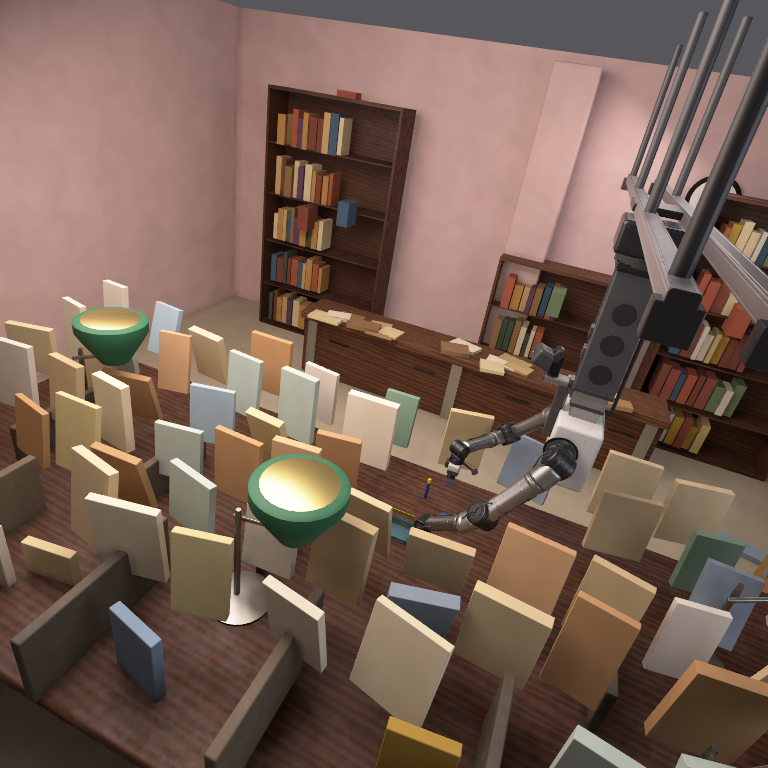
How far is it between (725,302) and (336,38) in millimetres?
4477

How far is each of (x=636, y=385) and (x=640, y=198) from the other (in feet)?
12.60

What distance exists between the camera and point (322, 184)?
17.828 feet

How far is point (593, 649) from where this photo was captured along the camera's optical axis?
168.9 cm

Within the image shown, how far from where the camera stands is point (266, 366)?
10.281ft

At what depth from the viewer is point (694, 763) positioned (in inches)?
53.22

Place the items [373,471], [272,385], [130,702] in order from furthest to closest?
[272,385] > [373,471] > [130,702]

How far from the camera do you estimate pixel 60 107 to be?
4.08m

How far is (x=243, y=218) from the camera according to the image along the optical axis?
255.66 inches

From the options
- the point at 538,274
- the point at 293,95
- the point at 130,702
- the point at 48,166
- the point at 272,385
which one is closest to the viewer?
the point at 130,702

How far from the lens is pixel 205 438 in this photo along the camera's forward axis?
2.72 metres

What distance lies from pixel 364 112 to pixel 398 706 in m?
5.25

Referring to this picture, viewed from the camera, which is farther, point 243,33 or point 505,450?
point 243,33

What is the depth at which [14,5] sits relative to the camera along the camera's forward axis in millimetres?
3573

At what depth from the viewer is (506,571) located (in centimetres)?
205.1

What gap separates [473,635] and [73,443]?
1.86 meters

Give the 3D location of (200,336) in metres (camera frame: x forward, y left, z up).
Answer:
(3.101, 1.091, 0.282)

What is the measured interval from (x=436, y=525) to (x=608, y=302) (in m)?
1.14

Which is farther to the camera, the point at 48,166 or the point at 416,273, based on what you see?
the point at 416,273

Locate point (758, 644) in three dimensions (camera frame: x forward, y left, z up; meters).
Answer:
(2.326, -1.670, -1.162)

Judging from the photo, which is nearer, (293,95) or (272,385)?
(272,385)

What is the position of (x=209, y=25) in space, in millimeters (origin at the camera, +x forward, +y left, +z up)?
(5207, 1742, 3579)

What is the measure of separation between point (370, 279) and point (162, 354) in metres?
3.37
